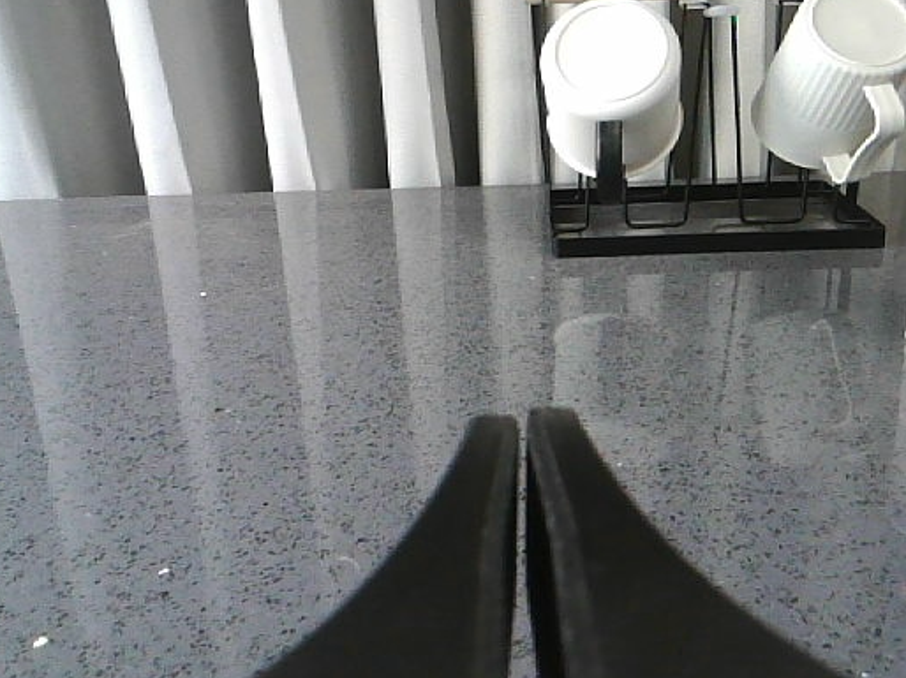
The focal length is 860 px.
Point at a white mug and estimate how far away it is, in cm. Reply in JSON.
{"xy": [829, 108], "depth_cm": 53.4}
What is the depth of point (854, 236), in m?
0.587
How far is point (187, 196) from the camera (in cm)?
79.1
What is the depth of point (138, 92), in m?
0.761
